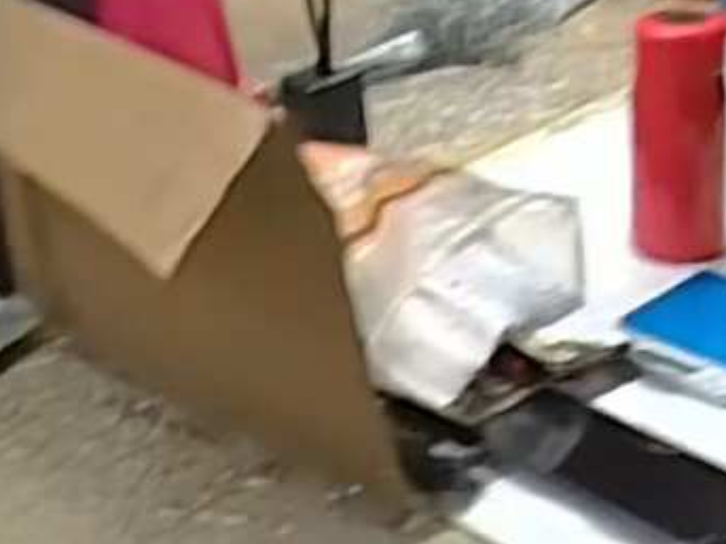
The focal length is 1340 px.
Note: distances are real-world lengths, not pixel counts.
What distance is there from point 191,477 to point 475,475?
6.63 inches

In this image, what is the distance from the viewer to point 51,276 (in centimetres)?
96.7

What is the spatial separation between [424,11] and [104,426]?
0.74m

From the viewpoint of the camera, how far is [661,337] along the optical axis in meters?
0.88

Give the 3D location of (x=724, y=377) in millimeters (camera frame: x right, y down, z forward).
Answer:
(220, 64, 833)

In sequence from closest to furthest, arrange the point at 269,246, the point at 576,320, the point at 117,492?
1. the point at 269,246
2. the point at 117,492
3. the point at 576,320

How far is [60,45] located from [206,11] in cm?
25.5

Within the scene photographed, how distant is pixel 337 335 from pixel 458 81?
778mm

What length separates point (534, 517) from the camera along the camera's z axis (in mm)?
737

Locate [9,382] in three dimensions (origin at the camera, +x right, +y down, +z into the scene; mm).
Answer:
(-249, 77, 939)

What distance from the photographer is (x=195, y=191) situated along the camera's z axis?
0.62 metres

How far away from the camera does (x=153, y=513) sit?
776mm

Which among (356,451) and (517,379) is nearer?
(356,451)

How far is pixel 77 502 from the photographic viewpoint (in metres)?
0.80

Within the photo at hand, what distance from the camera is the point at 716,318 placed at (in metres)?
0.90

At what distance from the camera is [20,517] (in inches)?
31.01

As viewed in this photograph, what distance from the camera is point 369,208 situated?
2.864ft

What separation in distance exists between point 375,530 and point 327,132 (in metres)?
0.42

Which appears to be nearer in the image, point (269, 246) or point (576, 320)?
point (269, 246)

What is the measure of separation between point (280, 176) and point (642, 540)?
276mm

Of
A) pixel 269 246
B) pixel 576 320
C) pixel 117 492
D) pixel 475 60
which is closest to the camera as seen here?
pixel 269 246

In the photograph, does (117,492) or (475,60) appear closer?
(117,492)

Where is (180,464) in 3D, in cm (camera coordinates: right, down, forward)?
(-11.1, 11.6, 81.8)
